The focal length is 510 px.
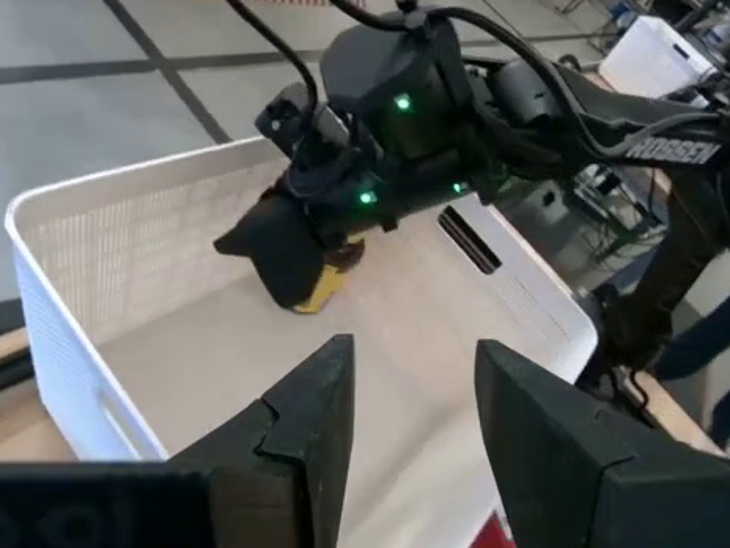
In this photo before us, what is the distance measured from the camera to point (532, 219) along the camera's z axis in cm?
247.4

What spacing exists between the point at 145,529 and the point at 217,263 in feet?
1.517

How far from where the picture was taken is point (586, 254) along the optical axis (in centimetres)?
253.2

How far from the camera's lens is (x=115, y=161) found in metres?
1.670

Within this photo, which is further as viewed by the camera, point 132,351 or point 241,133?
point 241,133

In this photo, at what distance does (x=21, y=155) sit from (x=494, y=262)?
1584 mm

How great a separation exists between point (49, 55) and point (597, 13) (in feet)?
17.570

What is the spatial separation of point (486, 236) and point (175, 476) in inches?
19.15

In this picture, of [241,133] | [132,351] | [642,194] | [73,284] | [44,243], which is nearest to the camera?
[44,243]

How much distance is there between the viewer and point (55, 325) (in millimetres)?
262

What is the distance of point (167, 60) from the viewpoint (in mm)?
2069

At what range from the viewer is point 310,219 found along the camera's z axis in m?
0.356

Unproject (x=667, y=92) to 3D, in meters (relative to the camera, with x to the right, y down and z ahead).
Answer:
(1.002, -0.601, 1.651)

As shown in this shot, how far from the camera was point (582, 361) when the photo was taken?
1.401ft

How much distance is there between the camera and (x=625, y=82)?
5.703 feet

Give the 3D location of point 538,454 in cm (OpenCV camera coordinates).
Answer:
(2.6, 2.7, 7.5)

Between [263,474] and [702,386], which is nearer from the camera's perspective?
[263,474]

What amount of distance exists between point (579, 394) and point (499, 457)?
0.84 inches

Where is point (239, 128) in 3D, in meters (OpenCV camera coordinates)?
(-0.497, -0.579, 2.038)

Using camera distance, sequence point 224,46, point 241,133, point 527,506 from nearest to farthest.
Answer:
point 527,506 → point 241,133 → point 224,46

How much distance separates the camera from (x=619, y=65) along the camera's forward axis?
1.744 meters

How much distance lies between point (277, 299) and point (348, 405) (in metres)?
0.235
